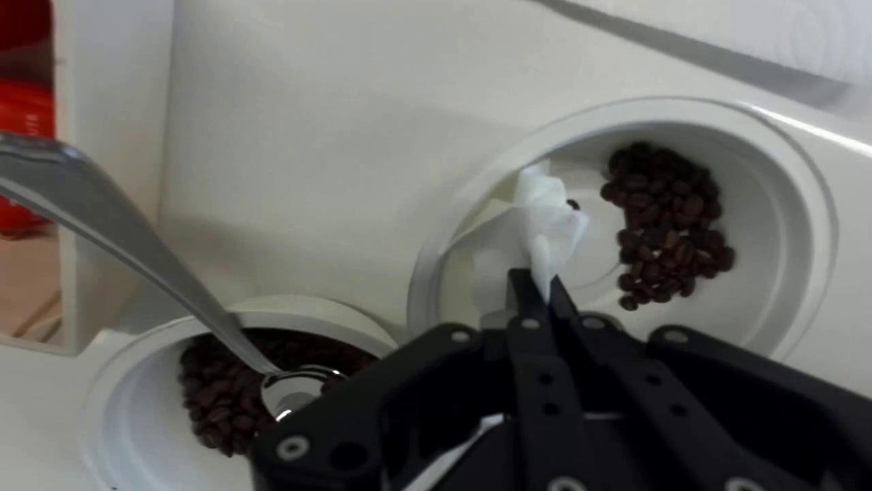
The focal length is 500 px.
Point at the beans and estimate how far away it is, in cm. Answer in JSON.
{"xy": [663, 225], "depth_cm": 22.2}
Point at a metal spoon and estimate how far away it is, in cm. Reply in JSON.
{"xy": [137, 239], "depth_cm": 13.9}
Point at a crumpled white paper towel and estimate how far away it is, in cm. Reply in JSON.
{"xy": [544, 222], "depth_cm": 16.9}
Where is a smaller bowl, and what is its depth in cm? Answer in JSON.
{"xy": [123, 410], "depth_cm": 21.6}
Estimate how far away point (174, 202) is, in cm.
21.4
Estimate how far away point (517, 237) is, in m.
0.173
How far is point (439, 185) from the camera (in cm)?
21.4
